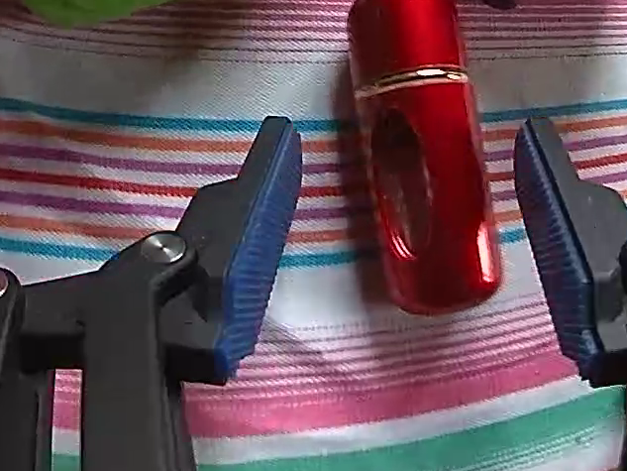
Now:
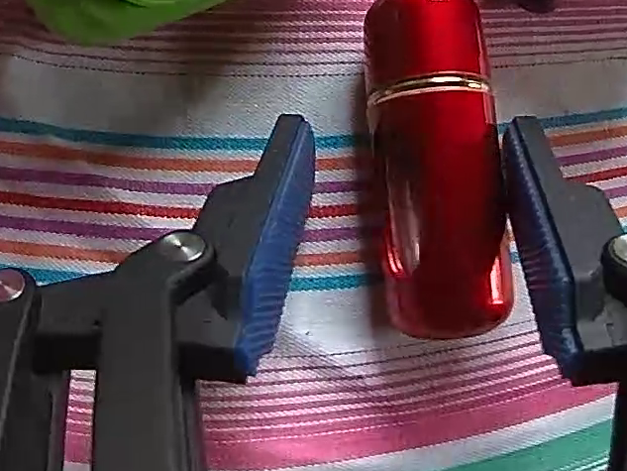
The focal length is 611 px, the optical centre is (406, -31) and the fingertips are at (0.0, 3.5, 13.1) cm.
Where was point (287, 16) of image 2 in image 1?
[259, 5]
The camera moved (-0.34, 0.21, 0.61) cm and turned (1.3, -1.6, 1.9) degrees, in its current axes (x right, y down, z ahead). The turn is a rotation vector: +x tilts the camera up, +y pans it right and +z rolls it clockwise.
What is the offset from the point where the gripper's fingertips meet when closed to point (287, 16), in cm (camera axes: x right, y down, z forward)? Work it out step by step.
In image 1: (259, 5)
Lens distortion: small
Corrected for the turn = (259, 5) rotated by (-1.3, 1.6, -1.9) degrees = (278, 23)
Shift in x = 278 − 287 = -9 px, too small to triangulate
Depth by eye ≈ 13.8 cm
Right of the camera = (x − centre x) × depth / focal length = (287 − 406) × 13.8 / 611 = -2.7 cm
Down from the camera = (y − centre y) × depth / focal length = (16 − (-31)) × 13.8 / 611 = 1.1 cm
From the fingertips = (right, down, depth) − fingertips = (-2.7, 1.1, 13.8) − (0.0, 3.5, 13.1) = (-2.7, -2.4, 0.7) cm
Between the fingers? no
